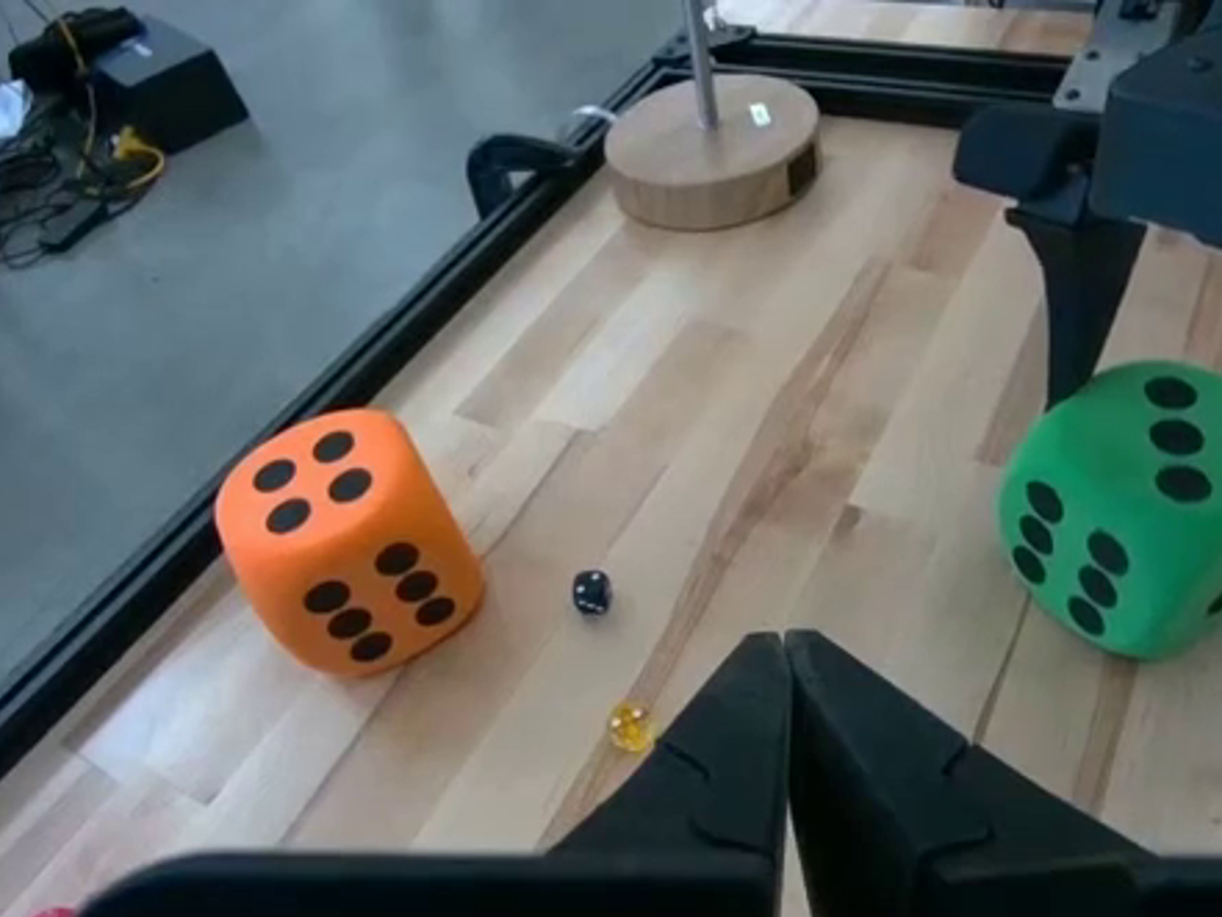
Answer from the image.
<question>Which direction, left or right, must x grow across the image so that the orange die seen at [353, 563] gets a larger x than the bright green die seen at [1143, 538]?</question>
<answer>left</answer>
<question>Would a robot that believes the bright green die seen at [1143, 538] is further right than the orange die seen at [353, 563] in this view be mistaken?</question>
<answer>no</answer>
